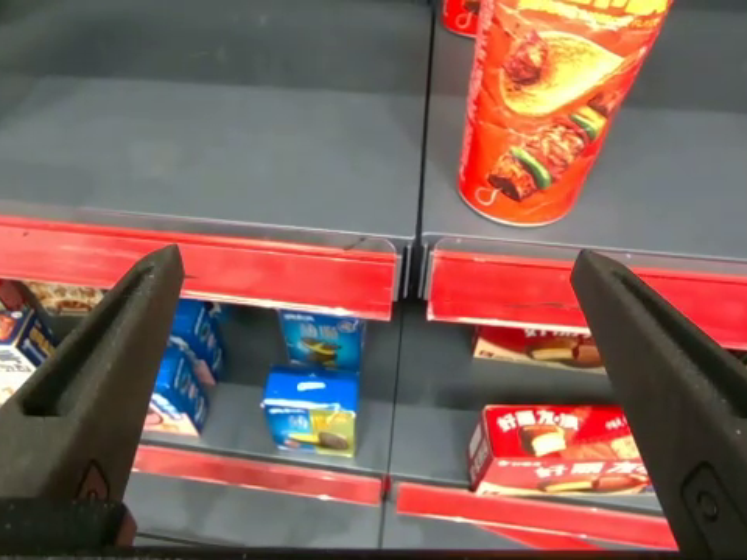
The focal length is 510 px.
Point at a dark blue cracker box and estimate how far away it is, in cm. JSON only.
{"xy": [310, 394], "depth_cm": 48.4}
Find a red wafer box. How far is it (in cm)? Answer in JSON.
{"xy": [545, 450], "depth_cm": 45.9}
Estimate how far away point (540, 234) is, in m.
0.261
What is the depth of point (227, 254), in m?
0.279
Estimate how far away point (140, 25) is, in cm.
42.4
